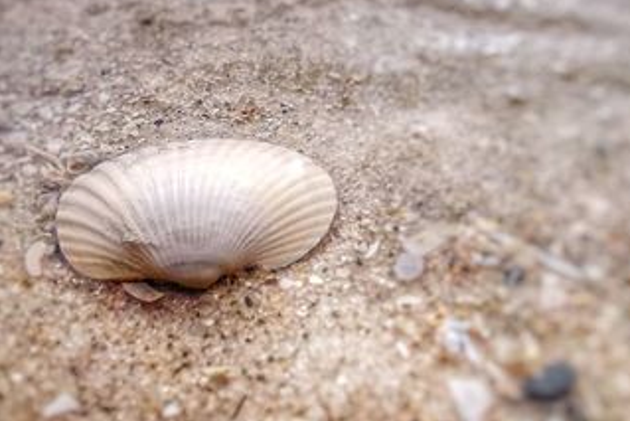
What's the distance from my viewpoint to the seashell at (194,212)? 10.8 centimeters.
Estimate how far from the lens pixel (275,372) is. 10.3 centimeters.
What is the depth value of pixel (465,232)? 12.0 centimeters.
